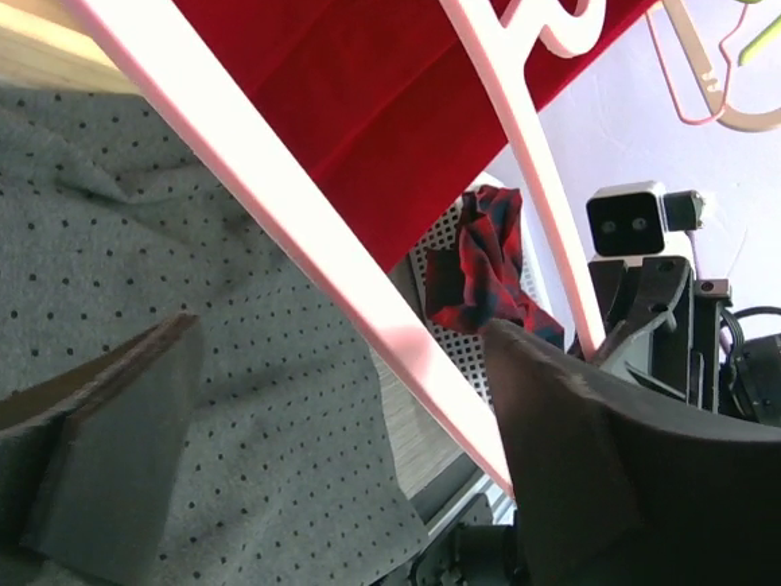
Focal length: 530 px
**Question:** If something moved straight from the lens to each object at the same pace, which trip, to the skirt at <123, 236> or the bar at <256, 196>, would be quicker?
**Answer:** the bar

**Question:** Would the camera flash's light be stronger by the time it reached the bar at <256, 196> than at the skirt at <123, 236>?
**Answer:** yes

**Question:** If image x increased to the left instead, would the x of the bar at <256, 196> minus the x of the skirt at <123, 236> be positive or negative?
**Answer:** negative

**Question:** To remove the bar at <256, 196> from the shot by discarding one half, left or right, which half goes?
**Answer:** left

